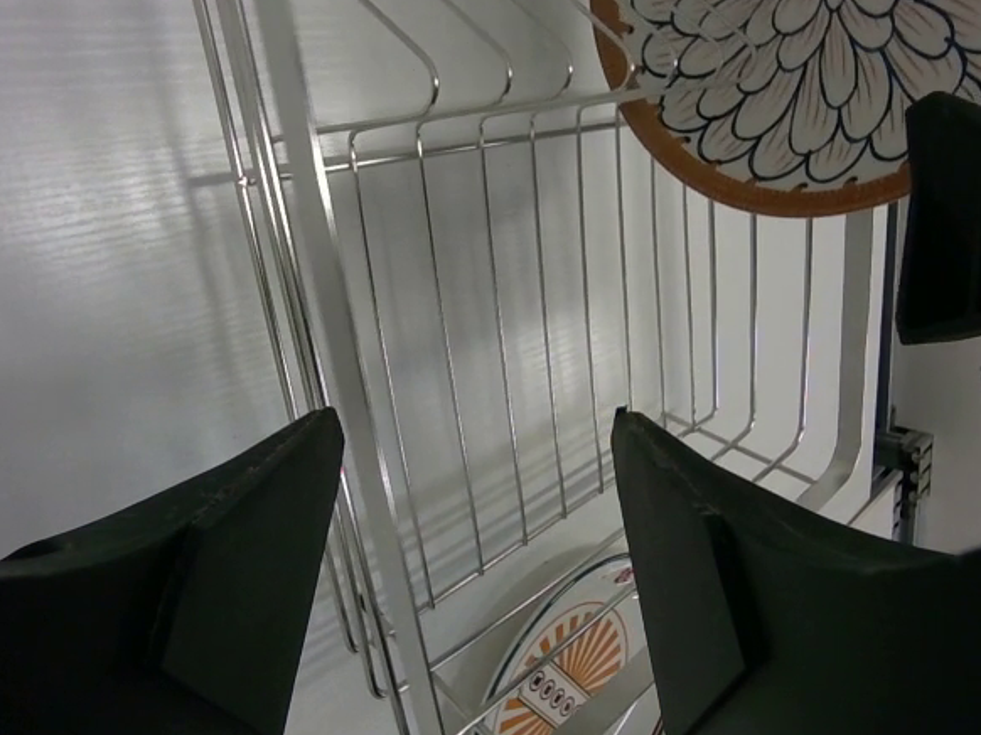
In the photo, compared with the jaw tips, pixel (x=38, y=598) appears lower.
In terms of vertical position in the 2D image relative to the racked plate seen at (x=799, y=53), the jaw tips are further down.
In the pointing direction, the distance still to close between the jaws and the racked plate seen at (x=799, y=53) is 0.17 m.
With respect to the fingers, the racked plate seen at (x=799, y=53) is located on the right.
